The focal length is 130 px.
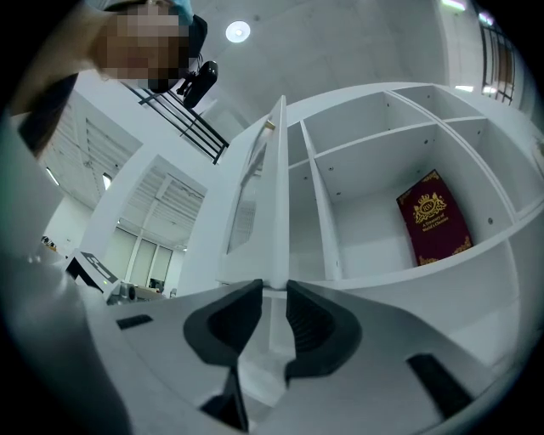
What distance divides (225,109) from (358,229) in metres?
4.188

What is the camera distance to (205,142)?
197.2cm

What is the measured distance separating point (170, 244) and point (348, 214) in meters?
6.864

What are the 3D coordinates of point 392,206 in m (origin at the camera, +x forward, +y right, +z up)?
(0.362, 0.419, 0.038)

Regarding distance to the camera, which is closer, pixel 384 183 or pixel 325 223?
pixel 325 223

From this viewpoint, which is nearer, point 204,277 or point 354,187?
point 354,187

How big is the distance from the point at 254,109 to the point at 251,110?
9.66 inches

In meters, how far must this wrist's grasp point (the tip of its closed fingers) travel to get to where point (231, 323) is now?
0.050

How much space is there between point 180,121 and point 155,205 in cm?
180.1

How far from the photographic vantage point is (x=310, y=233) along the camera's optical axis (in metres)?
0.500

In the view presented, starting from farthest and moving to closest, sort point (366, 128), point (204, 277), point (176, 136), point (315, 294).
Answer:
1. point (176, 136)
2. point (204, 277)
3. point (366, 128)
4. point (315, 294)

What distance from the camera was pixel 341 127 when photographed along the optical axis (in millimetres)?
490

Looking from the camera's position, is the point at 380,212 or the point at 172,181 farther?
the point at 172,181

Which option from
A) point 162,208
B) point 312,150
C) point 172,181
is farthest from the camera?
point 162,208

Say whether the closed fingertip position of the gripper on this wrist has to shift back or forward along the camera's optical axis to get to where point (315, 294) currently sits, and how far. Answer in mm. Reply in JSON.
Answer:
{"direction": "back", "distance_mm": 34}

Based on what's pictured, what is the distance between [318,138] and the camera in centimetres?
55.5

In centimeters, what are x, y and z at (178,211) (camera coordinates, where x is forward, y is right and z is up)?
(259.0, -225.2, 13.3)

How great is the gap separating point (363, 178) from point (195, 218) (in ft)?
11.085

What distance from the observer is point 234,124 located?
3.238 meters

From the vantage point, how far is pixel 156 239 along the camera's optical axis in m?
4.631

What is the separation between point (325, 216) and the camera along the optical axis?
24.2cm

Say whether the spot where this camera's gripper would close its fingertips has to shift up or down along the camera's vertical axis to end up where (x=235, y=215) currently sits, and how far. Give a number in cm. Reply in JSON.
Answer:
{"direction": "up", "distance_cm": 5.8}

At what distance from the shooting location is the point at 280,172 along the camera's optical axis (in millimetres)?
163

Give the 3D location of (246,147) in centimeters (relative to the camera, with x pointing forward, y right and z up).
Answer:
(154.1, -37.2, 90.9)

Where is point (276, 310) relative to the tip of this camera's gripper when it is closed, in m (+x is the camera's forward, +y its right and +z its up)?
(0.313, 0.015, -0.299)

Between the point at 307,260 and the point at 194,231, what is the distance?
1.311 metres

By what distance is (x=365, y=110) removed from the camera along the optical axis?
399 millimetres
